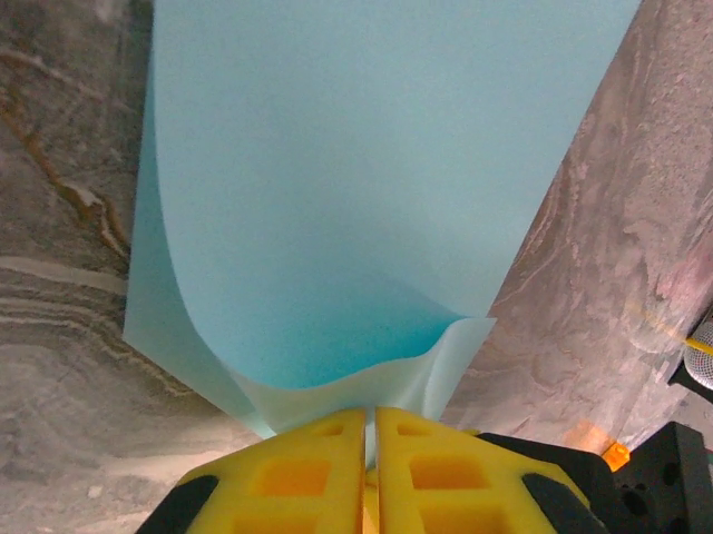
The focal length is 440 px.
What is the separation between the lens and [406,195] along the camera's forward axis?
0.287 ft

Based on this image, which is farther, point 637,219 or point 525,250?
point 637,219

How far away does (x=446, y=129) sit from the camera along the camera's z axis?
0.086m

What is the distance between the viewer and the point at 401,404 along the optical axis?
0.329 ft

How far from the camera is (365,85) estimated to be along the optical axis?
0.071 meters

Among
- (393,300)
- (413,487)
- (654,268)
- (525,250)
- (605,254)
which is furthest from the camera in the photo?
(654,268)

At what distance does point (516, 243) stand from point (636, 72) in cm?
5.9

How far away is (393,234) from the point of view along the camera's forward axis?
0.091 m

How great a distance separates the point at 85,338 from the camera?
0.214ft

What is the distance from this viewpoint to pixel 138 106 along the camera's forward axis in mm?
55

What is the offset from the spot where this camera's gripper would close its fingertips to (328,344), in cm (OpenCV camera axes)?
(-0.9, -1.8, 0.2)

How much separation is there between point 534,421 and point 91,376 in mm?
204

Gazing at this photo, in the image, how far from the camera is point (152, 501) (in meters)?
0.089

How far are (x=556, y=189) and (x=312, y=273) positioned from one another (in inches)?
3.17

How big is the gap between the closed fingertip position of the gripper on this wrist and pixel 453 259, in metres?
0.045

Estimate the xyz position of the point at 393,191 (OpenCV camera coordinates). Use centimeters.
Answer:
(0.6, -1.5, 8.5)

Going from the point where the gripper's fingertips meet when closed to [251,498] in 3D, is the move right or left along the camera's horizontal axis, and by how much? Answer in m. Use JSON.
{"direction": "left", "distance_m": 0.016}

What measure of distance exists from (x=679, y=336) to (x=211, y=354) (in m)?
0.376

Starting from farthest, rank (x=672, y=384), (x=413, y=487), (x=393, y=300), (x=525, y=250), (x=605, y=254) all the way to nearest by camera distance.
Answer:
(x=672, y=384), (x=605, y=254), (x=525, y=250), (x=393, y=300), (x=413, y=487)

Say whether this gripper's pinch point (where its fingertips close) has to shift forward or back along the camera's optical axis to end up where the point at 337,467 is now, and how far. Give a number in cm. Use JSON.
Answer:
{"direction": "back", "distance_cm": 2.7}

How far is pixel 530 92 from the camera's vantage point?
0.317 ft

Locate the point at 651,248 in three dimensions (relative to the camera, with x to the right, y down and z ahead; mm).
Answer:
(133, -9, 199)

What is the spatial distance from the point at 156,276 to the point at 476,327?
92 millimetres

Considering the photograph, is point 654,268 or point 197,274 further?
point 654,268

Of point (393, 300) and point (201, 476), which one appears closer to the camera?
point (201, 476)

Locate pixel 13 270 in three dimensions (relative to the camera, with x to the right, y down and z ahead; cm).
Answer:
(-4.5, 0.0, 5.6)

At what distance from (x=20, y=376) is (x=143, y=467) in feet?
0.104
